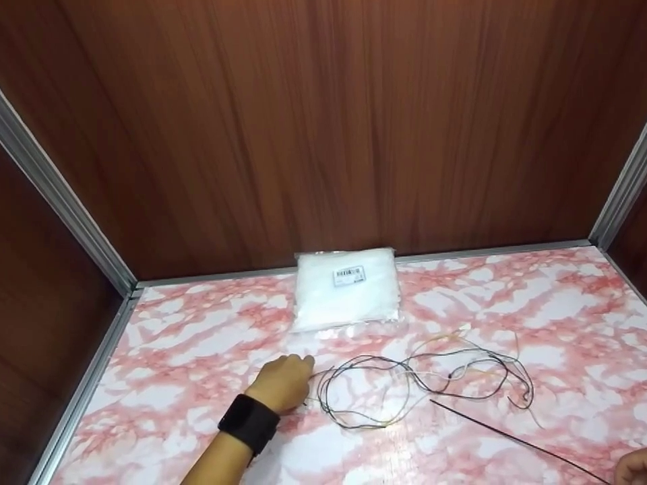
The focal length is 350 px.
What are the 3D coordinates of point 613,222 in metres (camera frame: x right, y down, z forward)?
(0.701, -0.048, 0.800)

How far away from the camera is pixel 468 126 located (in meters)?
0.68

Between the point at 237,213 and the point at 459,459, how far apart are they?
2.081 ft

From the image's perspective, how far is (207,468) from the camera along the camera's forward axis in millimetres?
461

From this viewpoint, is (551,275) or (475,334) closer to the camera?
(475,334)

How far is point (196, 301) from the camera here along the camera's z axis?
2.761 feet

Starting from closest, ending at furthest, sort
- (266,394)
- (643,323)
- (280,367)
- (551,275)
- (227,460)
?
1. (227,460)
2. (266,394)
3. (280,367)
4. (643,323)
5. (551,275)

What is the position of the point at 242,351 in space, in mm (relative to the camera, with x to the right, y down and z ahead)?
(-161, 218, 728)

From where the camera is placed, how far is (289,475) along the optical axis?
1.806 feet

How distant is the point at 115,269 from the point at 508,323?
0.90 metres

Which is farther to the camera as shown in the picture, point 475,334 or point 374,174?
point 374,174

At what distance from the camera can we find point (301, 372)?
0.58 metres

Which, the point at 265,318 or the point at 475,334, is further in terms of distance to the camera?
the point at 265,318

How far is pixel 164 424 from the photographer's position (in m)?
0.64

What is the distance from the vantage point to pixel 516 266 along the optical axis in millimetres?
796

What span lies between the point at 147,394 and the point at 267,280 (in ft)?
1.06

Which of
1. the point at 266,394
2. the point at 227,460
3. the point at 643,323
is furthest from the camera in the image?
the point at 643,323

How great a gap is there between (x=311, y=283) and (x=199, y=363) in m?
0.27

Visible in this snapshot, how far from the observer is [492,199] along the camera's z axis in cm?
79.0

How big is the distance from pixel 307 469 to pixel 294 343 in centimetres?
23.0

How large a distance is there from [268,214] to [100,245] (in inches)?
15.15

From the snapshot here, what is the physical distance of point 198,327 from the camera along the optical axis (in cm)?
78.7

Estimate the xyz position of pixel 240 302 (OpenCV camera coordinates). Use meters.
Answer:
(-0.187, 0.136, 0.825)
